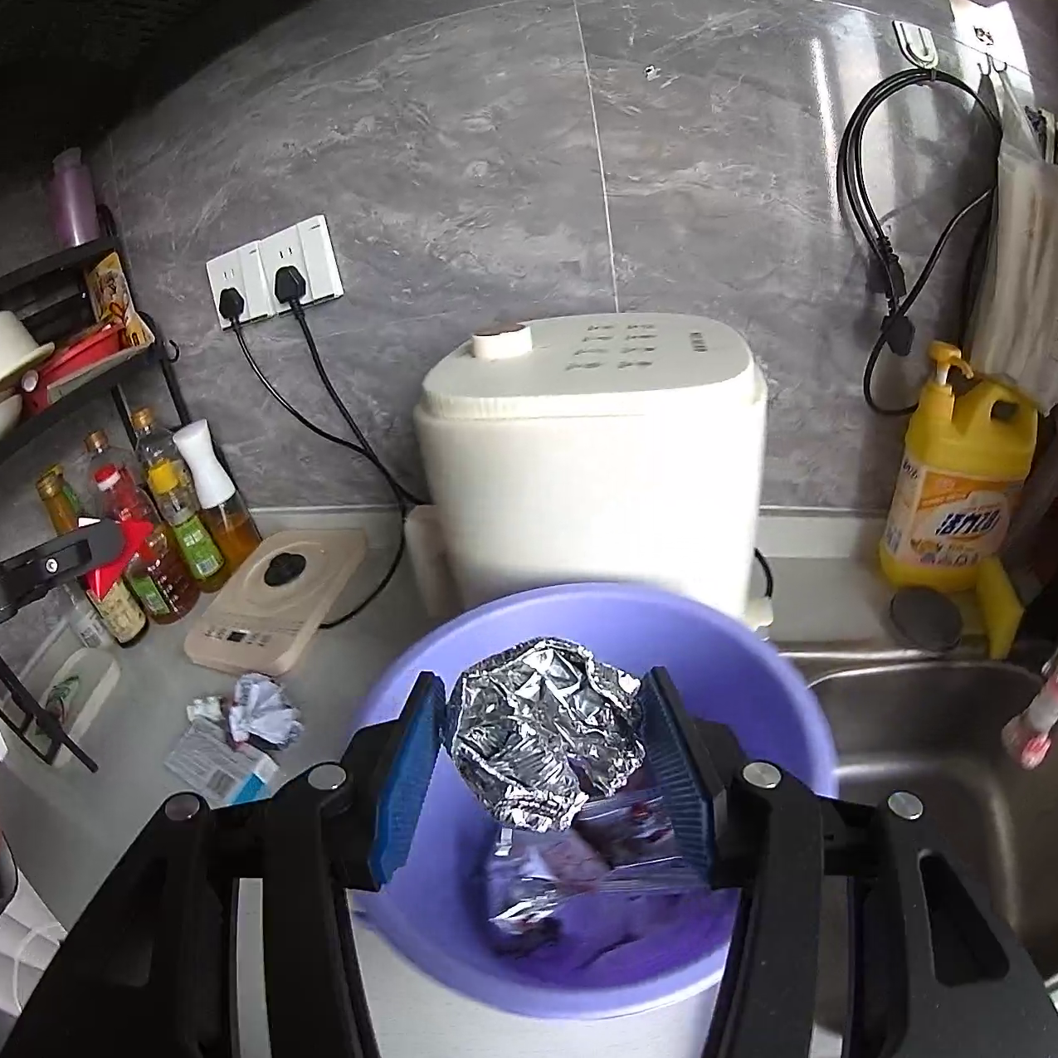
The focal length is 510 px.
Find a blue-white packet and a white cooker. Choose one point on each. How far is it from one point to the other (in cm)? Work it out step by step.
Blue-white packet: at (220, 763), depth: about 34.0 cm
White cooker: at (589, 460), depth: about 23.5 cm
Difference in the image plane: about 36.7 cm
Depth difference = 34.0 - 23.5 = 10.5 cm
Straight-line distance = sqrt(difference in the image plane^2 + depth difference^2) = sqrt(36.7^2 + 10.5^2) = 38.2 cm
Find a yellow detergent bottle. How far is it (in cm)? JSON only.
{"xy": [958, 478], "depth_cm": 32.7}
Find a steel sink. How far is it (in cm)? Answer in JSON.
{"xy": [953, 751], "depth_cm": 38.1}
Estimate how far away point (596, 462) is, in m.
0.235
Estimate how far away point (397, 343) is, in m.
0.457
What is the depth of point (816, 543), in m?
0.476
